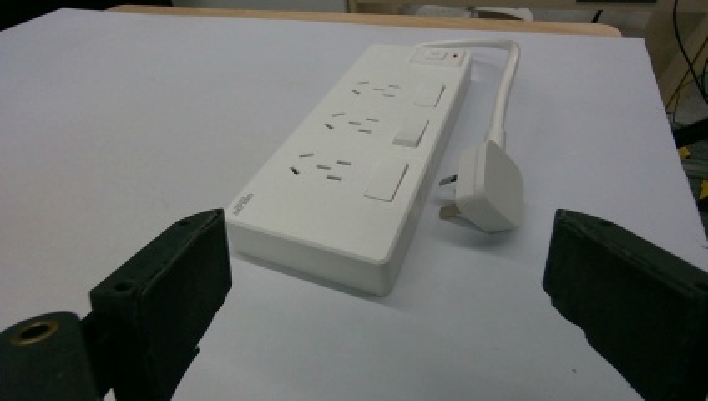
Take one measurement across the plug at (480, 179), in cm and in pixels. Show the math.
Physical span ≈ 4.0 cm
Edges: (480, 144), (480, 229)
Span in the image = 229 - 144 = 85 px
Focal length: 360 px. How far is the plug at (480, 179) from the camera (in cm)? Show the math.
Distance = focal length × physical span / span in the image = 360 × 4.0 / 85 = 16.9 cm
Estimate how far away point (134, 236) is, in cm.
20.2
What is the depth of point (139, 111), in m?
0.312
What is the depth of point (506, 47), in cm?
26.3
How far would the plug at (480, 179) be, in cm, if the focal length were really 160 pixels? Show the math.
Distance = focal length × physical span / span in the image = 160 × 4.0 / 85 = 7.5 cm
